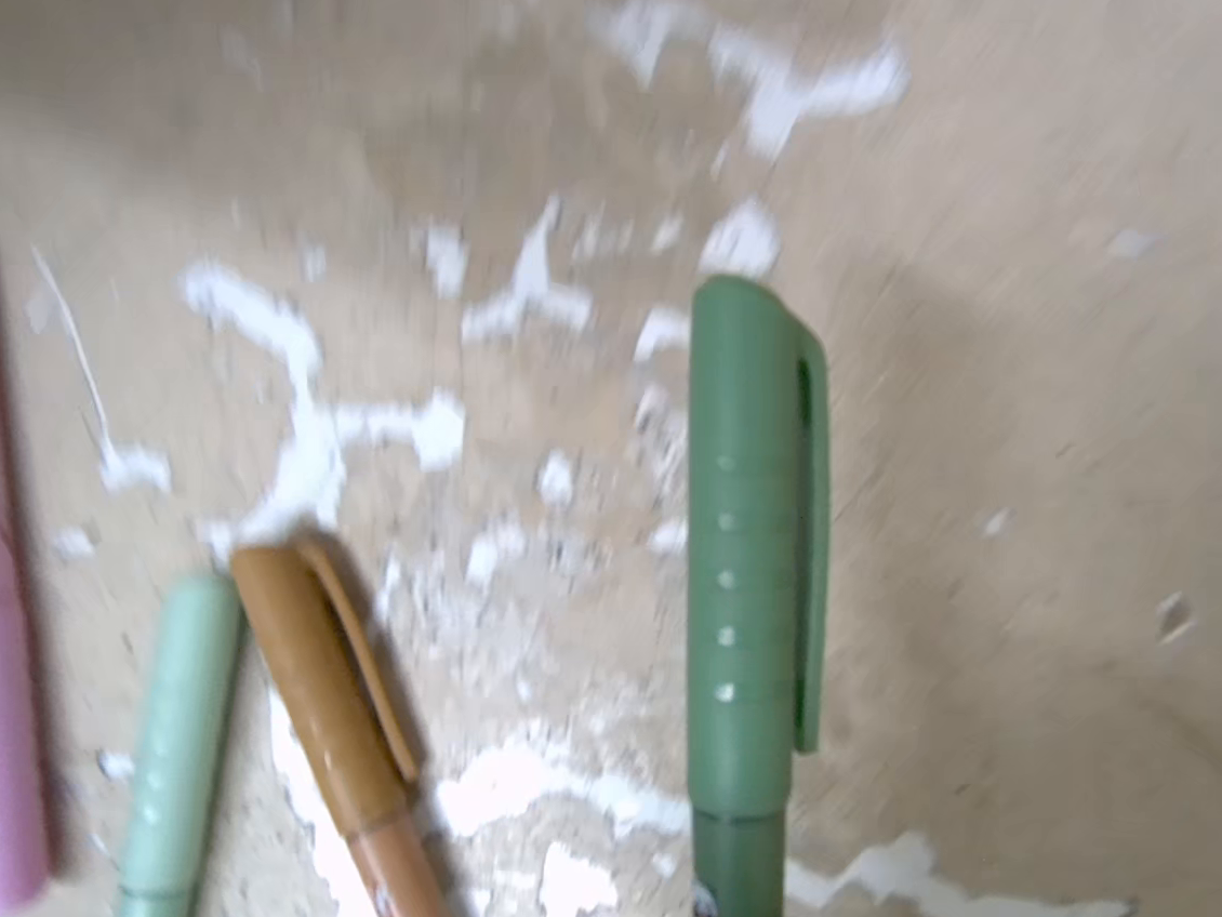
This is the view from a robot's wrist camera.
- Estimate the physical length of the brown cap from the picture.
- I'd guess 2.1 inches.
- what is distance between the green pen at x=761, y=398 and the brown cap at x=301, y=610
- It comes to 4.3 inches.
